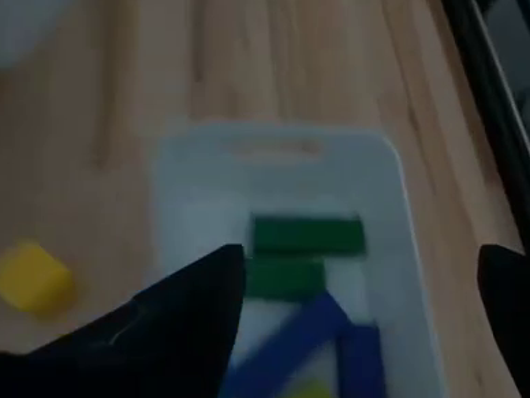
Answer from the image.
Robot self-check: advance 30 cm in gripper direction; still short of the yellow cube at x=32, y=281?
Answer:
No
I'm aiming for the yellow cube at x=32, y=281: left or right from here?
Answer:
From what I can see, left.
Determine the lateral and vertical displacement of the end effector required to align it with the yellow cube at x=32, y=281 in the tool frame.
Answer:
Move 16.8 cm left and 7.5 cm down.
